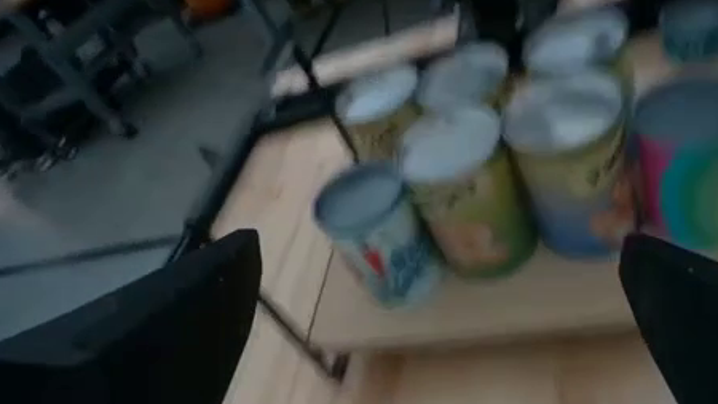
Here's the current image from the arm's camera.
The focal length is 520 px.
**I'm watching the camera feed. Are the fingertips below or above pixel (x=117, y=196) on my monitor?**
below

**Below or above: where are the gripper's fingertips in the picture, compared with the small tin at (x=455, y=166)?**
below

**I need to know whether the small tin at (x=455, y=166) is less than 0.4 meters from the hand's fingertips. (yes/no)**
yes

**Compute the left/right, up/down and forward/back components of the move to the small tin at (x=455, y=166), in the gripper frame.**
right: 0.017 meters; down: 0.042 meters; forward: 0.179 meters

